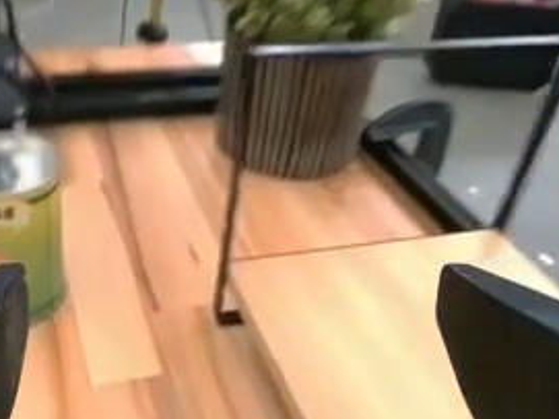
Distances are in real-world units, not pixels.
Length of the straight line joining pixel [341, 372] and pixel [434, 360]?
Answer: 5.3 centimetres
Length of the straight line joining pixel [287, 143] and pixel [359, 23]?
Answer: 11.4 centimetres
Length of the straight line joining pixel [430, 182] and pixel [549, 238]?
Answer: 164.6 centimetres
